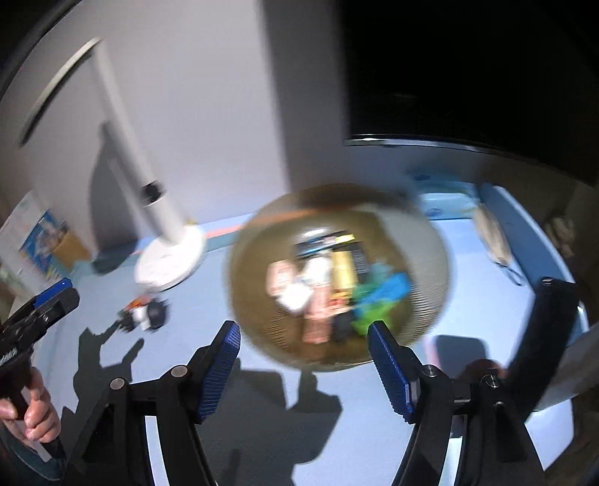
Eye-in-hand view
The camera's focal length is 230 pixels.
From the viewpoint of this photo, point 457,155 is 364 mm away.
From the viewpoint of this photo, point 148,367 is 260 mm away.
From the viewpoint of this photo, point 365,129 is 245 mm away.
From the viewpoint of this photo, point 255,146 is 353 mm away.
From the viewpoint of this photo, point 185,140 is 322 mm away.
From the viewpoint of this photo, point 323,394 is 228 mm away.
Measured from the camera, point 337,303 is 259 mm away.
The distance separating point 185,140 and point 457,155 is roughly 528 mm.
